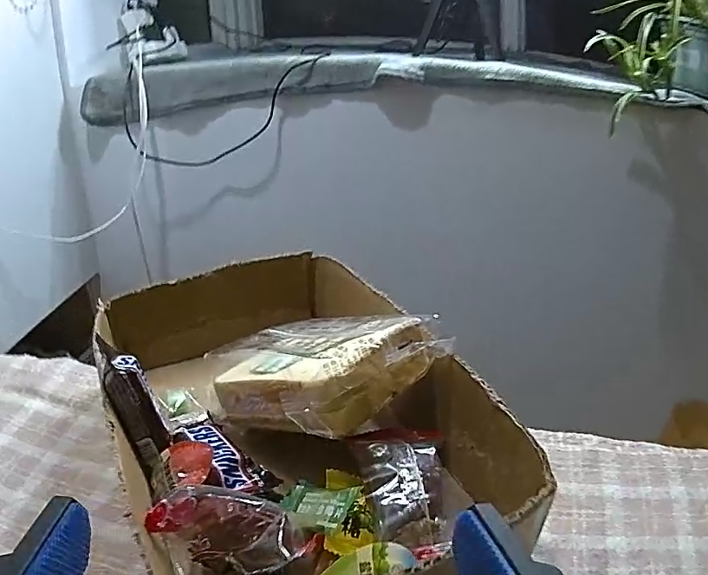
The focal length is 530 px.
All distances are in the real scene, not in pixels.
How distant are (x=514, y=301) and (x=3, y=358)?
0.623 m

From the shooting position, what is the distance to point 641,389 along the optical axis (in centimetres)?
74.3

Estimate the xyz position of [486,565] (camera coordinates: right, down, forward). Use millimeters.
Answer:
(28, 54, 94)

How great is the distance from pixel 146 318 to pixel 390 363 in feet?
0.628

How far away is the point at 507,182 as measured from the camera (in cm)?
65.6

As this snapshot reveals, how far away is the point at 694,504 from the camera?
26.1 cm

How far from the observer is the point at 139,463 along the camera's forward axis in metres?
0.255

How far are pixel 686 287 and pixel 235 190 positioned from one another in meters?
0.659

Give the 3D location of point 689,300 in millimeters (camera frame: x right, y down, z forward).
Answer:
(492, -1, 669)

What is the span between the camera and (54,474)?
0.270 m

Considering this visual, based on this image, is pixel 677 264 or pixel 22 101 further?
pixel 677 264

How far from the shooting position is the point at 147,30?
2.574 feet

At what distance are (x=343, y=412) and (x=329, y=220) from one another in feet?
1.663

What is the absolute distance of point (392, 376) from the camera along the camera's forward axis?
0.841ft

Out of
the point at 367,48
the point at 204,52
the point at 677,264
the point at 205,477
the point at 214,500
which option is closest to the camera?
the point at 214,500

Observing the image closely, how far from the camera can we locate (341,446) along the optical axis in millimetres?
298

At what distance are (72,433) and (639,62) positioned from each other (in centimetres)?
64.6

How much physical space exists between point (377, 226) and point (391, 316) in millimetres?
425

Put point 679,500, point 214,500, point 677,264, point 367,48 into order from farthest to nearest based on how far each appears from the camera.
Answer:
point 367,48 → point 677,264 → point 679,500 → point 214,500

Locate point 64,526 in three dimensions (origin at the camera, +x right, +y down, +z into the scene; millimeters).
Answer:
(-58, 47, 88)

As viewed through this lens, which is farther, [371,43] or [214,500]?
[371,43]

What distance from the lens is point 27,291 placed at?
655 millimetres

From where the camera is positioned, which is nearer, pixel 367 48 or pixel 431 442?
pixel 431 442
